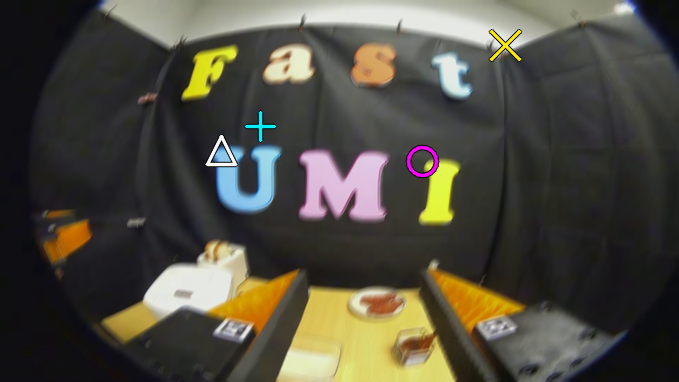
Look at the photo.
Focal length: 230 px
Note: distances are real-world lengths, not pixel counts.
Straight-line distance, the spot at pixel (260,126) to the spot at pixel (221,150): 9 inches.
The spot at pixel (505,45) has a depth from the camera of 34 inches.
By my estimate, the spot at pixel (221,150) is 36 inches from the camera.
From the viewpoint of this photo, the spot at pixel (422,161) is 35 inches away.
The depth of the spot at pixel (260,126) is 36 inches.
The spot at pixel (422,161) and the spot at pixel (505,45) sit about 47 inches from each other.
